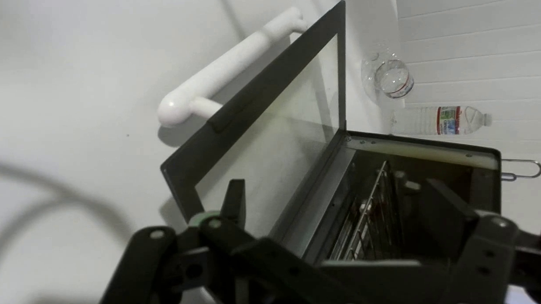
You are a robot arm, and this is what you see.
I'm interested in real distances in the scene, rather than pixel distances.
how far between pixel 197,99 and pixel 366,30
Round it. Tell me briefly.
About 46 centimetres apart.

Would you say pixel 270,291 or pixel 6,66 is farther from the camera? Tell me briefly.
Pixel 6,66, by depth.

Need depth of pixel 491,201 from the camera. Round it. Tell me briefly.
Roughly 32 centimetres from the viewpoint.

